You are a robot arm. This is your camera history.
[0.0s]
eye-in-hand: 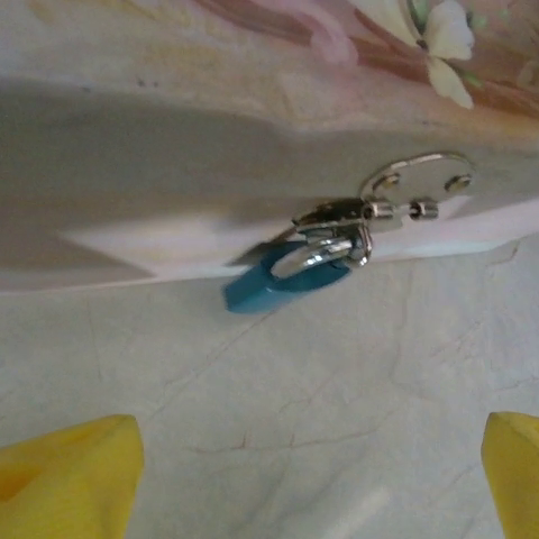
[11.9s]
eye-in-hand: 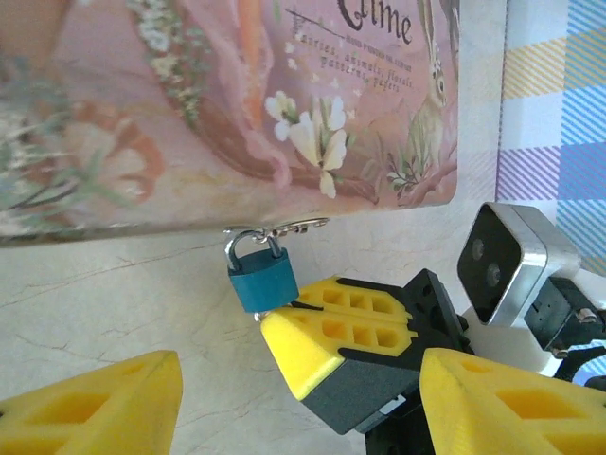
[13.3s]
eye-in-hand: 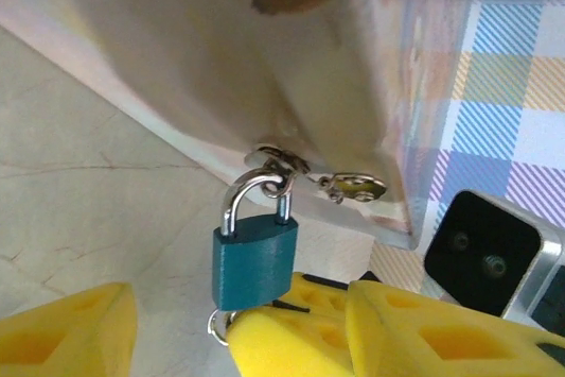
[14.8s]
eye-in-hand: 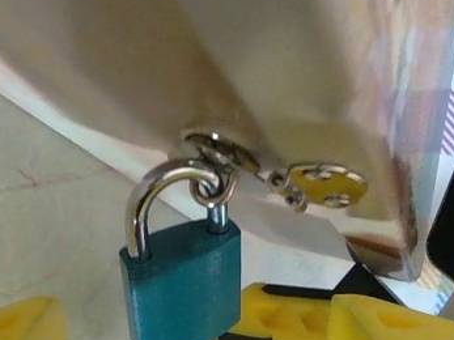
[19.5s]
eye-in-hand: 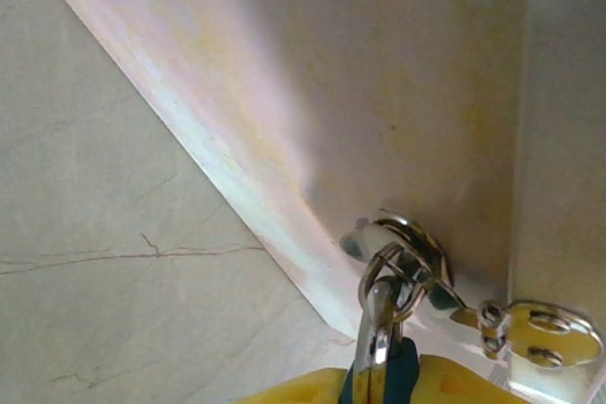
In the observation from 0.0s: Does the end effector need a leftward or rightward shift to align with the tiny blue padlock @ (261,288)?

left

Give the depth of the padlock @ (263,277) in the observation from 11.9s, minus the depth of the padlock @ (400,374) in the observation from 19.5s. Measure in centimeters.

6.4 centimetres

